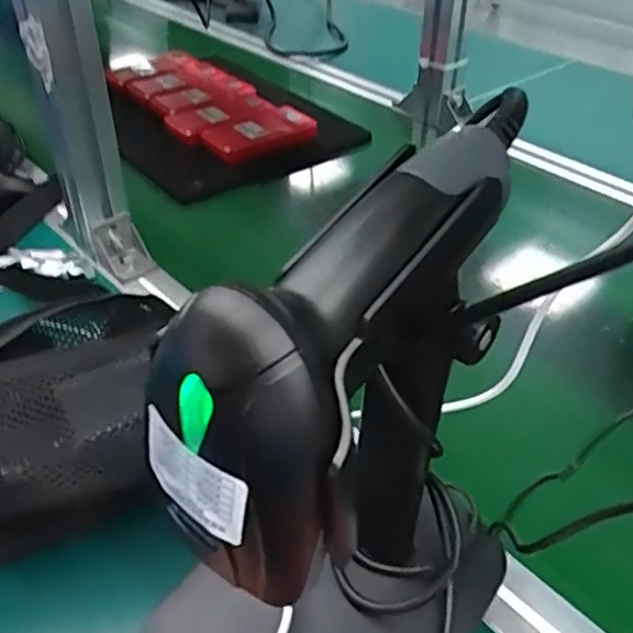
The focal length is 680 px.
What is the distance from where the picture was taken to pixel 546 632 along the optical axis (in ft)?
1.11

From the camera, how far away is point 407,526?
32.1 cm

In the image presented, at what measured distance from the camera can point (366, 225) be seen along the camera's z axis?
7.48 inches

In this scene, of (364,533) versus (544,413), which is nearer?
(364,533)

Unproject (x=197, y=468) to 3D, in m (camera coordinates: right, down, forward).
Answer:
(-0.030, 0.039, 0.172)

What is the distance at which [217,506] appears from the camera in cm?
17.5

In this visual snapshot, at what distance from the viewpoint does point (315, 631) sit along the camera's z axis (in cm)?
30.7

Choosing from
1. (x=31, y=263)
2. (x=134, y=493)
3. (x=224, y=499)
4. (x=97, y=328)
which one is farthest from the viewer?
(x=31, y=263)

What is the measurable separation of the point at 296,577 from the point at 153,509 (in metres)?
0.20

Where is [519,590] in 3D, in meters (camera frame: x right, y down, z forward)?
(0.106, 0.143, 0.353)

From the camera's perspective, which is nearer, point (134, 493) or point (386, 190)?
point (386, 190)

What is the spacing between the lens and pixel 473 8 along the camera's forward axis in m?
0.76

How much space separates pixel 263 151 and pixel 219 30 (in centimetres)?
54.4

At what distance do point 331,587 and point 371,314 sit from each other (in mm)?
184

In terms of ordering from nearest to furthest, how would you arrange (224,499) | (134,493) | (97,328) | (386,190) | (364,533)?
(224,499), (386,190), (364,533), (134,493), (97,328)

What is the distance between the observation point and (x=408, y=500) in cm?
31.0

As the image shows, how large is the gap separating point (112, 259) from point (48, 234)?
3.82 inches

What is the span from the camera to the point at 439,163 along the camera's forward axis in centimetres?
21.1

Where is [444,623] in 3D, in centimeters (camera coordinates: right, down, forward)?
(6.0, 14.3, 31.5)

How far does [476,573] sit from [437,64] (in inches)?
24.36

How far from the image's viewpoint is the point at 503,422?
0.49 m

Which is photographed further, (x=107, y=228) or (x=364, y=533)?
(x=107, y=228)

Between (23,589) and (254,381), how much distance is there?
27.1cm
